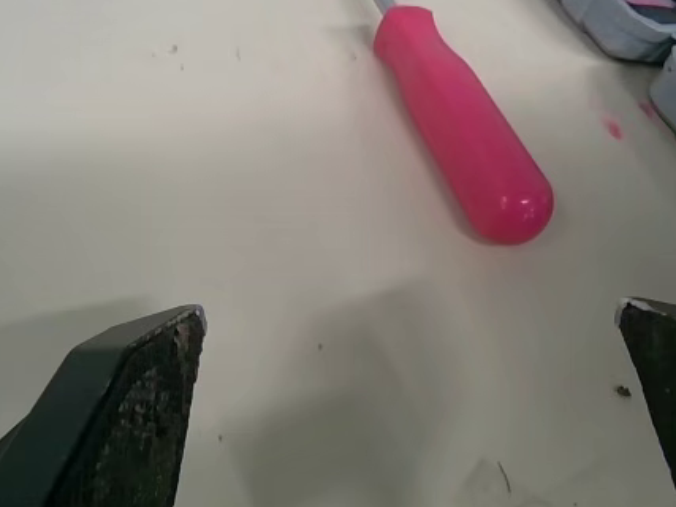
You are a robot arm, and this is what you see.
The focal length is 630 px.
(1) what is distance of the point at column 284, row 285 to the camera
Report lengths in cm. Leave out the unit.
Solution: 13.8
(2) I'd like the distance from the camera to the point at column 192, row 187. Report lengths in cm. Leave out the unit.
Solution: 14.5
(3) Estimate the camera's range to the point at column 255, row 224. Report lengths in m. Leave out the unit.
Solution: 0.144
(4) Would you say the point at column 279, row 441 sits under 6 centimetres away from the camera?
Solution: No.
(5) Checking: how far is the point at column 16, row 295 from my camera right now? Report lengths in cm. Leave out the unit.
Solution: 11.8
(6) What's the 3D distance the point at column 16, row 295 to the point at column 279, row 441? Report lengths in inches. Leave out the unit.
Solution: 2.2
